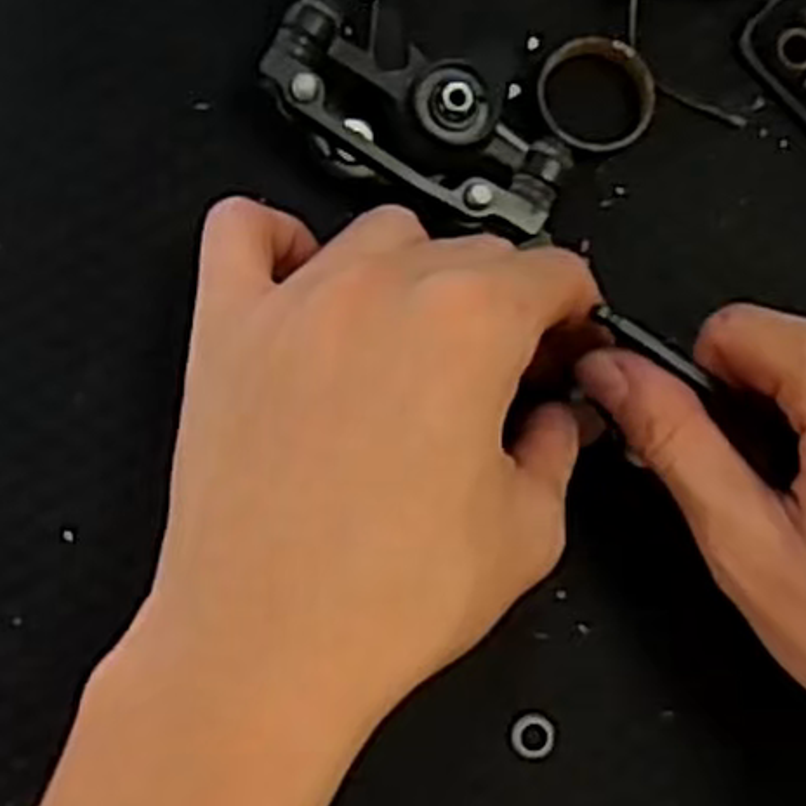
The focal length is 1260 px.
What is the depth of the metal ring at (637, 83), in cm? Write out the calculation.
Edges: (535, 96), (657, 96)
Actual span ~ 3.4 cm
Span in the image = 657 - 535 = 122 px
Depth = focal length * actual span / span in the image = 1260 * 3.4 / 122 = 35.1 cm
